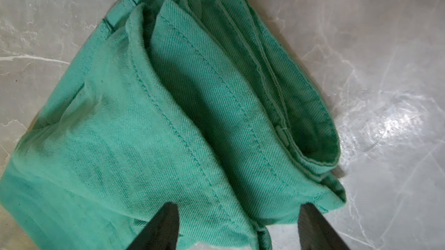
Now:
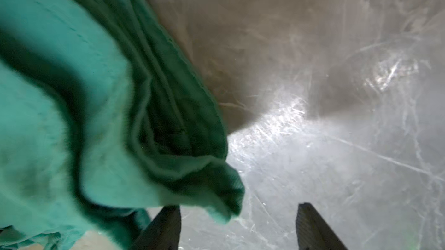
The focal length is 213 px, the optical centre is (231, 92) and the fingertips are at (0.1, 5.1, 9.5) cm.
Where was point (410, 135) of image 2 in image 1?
[356, 220]
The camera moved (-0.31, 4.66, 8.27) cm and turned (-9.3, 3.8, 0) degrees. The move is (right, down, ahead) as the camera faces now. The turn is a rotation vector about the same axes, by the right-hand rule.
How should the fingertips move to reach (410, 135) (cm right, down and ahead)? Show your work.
Match in image 1: (356, 220)
Lens distortion: small
Without the rotation = (356, 220) rotated by (9.3, -3.8, 0) degrees = (329, 173)
Parallax in x = 329 - 410 = -81 px
Pixels from centre = 329 - 231 = 98 px
Depth = (focal length × move right - pixels from centre × move ahead) / parallax = (213 × (-0.31) - 98 × 8.27) / (-81) = (-66.03 - 810.46) / (-81) = -876.49 / (-81) = 10.8 cm
Right of the camera ≈ 9.1 cm
Down from the camera ≈ 2.0 cm
Offset = (right, down, depth) - fingertips = (9.1, 2.0, 10.8) - (0.1, 5.1, 9.5) = (9.0, -3.1, 1.3) cm
Would closing now pinch that exact spot? no
